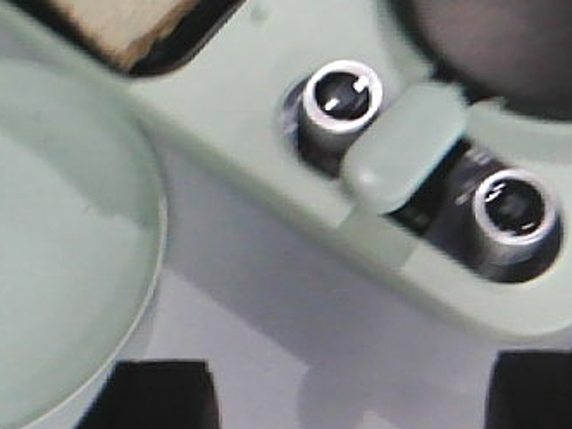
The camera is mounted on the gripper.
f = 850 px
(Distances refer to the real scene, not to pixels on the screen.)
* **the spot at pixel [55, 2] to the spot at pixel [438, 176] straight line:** 184 mm
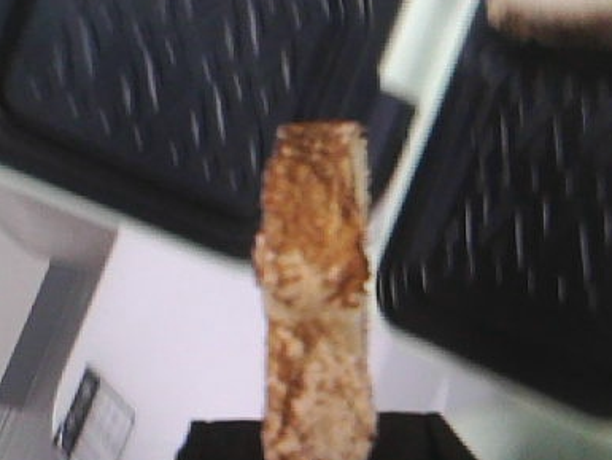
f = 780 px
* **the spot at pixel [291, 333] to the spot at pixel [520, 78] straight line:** 206 mm
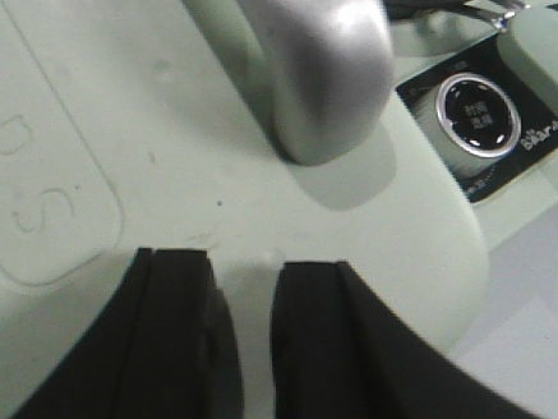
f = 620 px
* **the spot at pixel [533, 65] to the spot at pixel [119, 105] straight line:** 147 mm
